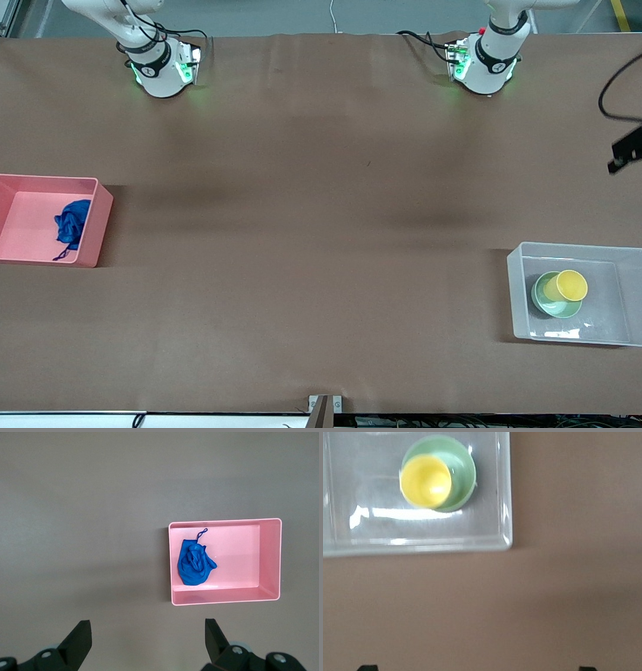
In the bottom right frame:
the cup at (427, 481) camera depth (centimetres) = 51.2
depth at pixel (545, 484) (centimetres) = 58.3
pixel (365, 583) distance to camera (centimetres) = 60.4
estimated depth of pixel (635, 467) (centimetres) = 57.6
